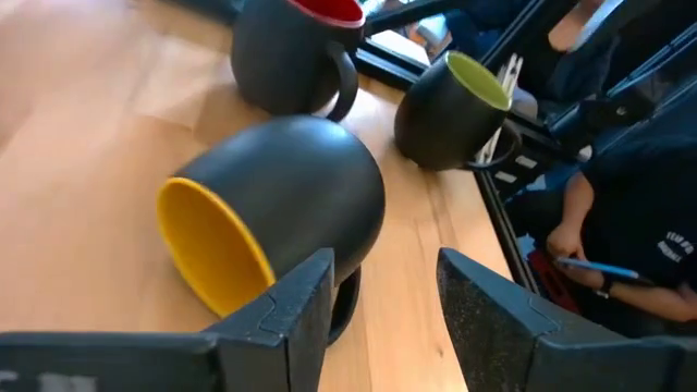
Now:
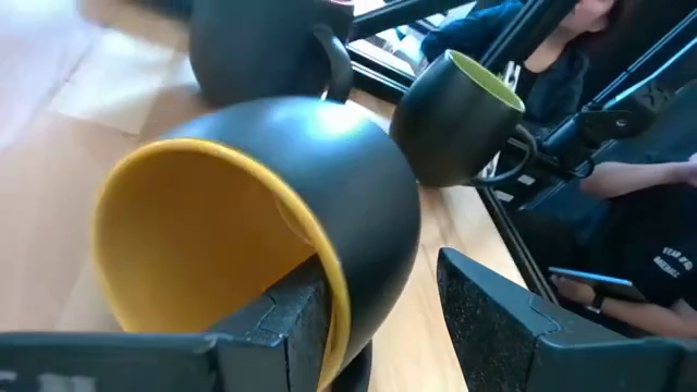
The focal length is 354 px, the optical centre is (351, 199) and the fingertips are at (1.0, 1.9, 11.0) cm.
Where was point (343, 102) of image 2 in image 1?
[344, 114]
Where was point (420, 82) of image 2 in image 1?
[419, 83]
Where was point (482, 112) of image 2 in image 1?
[473, 110]
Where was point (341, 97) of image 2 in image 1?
[348, 103]
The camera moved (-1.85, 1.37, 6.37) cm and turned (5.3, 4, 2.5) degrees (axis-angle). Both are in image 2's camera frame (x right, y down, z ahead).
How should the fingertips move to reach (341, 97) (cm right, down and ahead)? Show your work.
In image 1: (348, 103)
Lens distortion: small
Without the rotation = (348, 103) rotated by (-5.3, -4, -2.5) degrees = (320, 138)
Disparity in y = 138 - 97 = 41 px
Pixels from centre = 138 - 199 = -61 px
Depth = (focal length × move down - pixels from centre × move ahead) / disparity = (354 × 1.37 - (-61) × 6.37) / 41 = (484.98 - (-388.57)) / 41 = 873.55 / 41 = 21.3 cm
Right of the camera = (x - centre x) × depth / focal length = (341 - 351) × 21.3 / 354 = -0.6 cm
Down from the camera = (y - centre y) × depth / focal length = (97 - 199) × 21.3 / 354 = -6.1 cm
From the fingertips = (right, down, depth) - fingertips = (-0.6, -6.1, 21.3) - (1.0, 1.9, 11.0) = (-1.6, -8.0, 10.3) cm
If I closed now, would that point be between the fingertips? no
